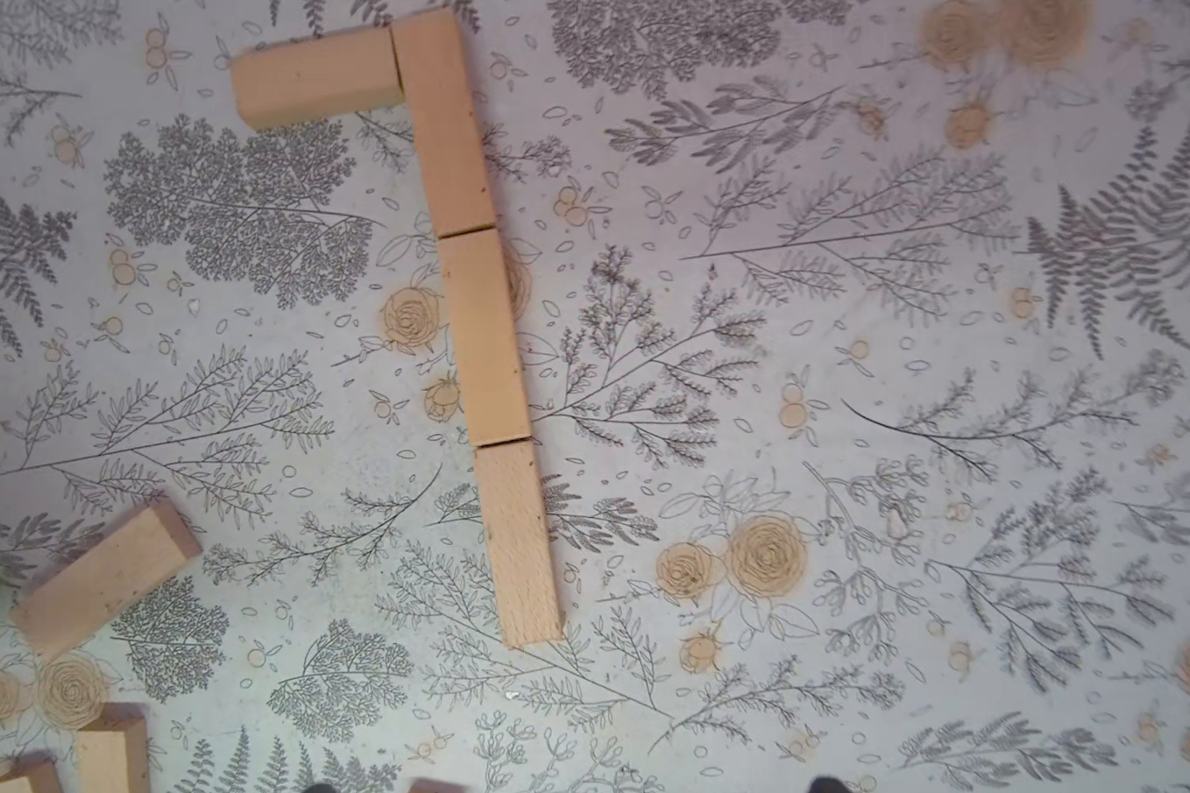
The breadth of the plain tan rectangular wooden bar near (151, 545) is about 31 mm.
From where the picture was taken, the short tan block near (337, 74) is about 267 mm away.
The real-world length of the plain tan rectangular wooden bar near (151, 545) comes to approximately 94 mm.
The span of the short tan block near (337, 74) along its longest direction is 75 mm.
